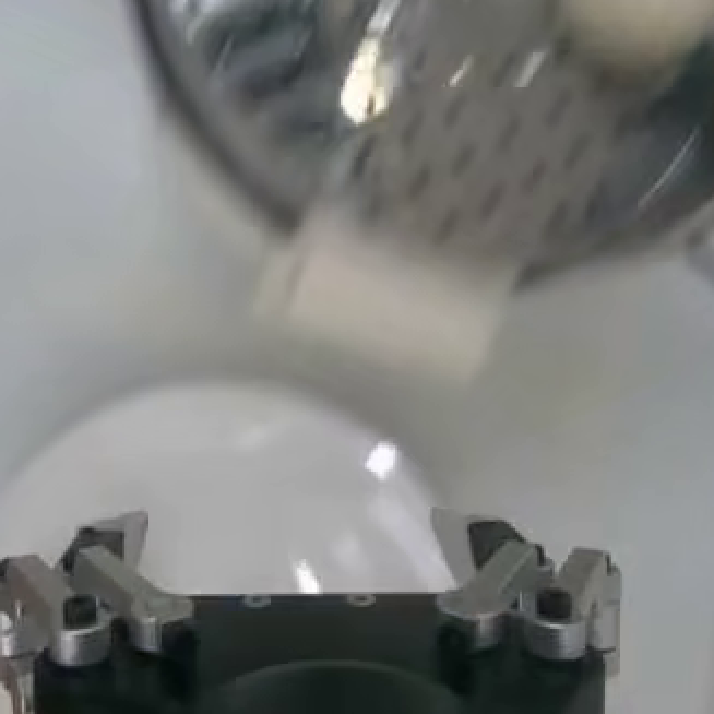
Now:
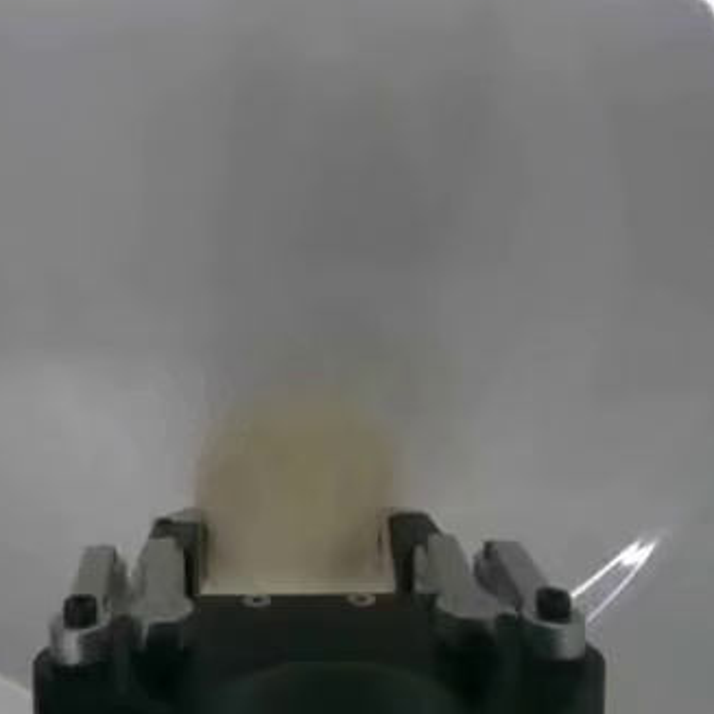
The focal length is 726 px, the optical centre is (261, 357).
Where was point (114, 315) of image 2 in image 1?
hidden
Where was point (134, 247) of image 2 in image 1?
hidden
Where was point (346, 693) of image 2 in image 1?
on the gripper
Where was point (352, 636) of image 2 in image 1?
on the gripper
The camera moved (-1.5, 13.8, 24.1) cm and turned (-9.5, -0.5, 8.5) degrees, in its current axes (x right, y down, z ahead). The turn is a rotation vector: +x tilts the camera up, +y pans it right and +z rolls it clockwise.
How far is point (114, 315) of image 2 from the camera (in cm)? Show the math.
Match in image 1: hidden, so can't triangulate
Estimated depth ≈ 22.7 cm
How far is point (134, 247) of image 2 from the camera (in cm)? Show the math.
Match in image 1: hidden, so can't triangulate
Estimated depth ≈ 22.5 cm
